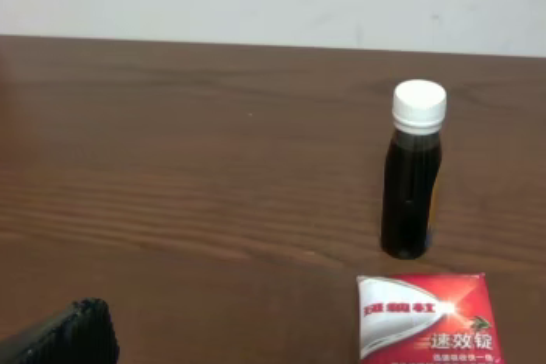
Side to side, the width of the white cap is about 0.03m.
